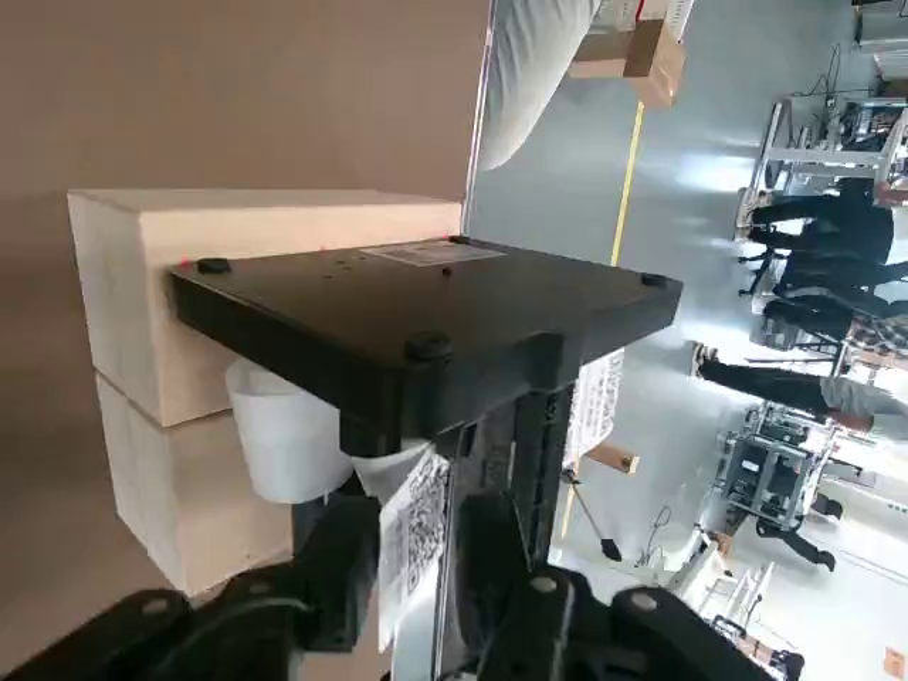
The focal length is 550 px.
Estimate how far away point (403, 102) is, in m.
0.423
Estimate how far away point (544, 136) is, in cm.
181.2
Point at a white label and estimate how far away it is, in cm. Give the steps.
Location: (427, 254)
Endpoints: (365, 253), (502, 253)
Size in pixels = 502 − 365 = 137 px
Actual size ≈ 7.6 cm
Distance from the camera = focal length × actual size / size in pixels = 550 × 7.6 / 137 = 30.5 cm
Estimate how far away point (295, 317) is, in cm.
18.0
